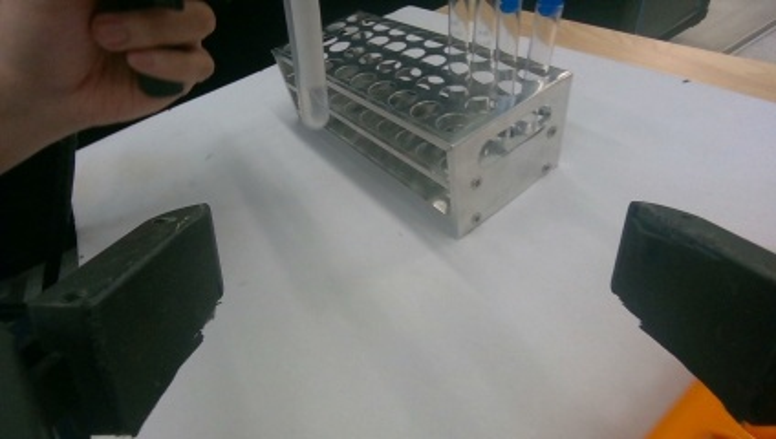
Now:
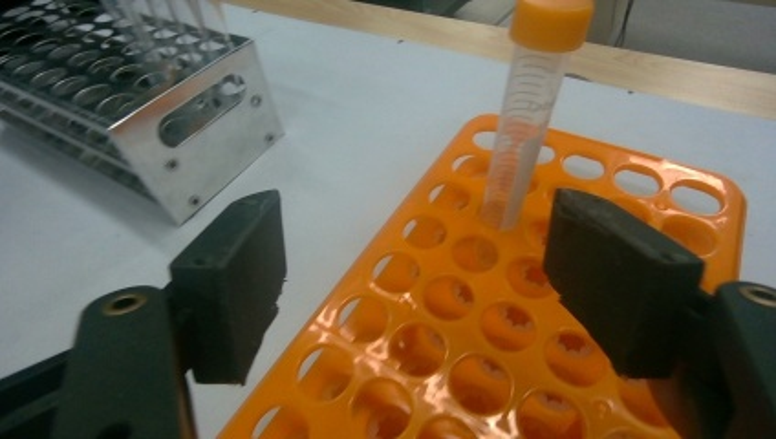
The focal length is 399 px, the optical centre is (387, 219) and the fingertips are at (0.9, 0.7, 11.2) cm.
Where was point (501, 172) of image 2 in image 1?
out of view
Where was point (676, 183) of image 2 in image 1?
out of view
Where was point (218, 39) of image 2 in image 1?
[538, 69]
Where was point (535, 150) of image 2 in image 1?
out of view
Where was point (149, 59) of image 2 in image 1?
[469, 82]
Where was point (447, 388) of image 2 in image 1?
out of view
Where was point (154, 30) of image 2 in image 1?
[465, 53]
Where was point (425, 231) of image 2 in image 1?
out of view
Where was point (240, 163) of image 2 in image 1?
[518, 189]
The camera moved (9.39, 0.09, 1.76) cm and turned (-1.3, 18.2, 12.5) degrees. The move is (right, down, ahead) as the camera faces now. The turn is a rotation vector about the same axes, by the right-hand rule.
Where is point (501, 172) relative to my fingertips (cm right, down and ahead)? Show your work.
Same point in image 1: out of view, so can't triangulate
Depth by eye ~ 14.7 cm
Right of the camera = (x - centre x) * depth / focal length = (501 - 387) * 14.7 / 399 = 4.2 cm
Down from the camera = (y - centre y) * depth / focal length = (172 - 219) * 14.7 / 399 = -1.7 cm
From the fingertips = (right, down, depth) - fingertips = (4.2, -1.7, 14.7) - (0.9, 0.7, 11.2) = (3.3, -2.4, 3.5) cm
Between the fingers? no
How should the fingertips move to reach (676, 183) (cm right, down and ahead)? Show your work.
Same point in image 1: out of view, so can't triangulate
Depth by eye ~ 16.8 cm
Right of the camera = (x - centre x) * depth / focal length = (676 - 387) * 16.8 / 399 = 12.2 cm
Down from the camera = (y - centre y) * depth / focal length = (183 - 219) * 16.8 / 399 = -1.5 cm
From the fingertips = (right, down, depth) - fingertips = (12.2, -1.5, 16.8) - (0.9, 0.7, 11.2) = (11.3, -2.2, 5.6) cm
Between the fingers? no
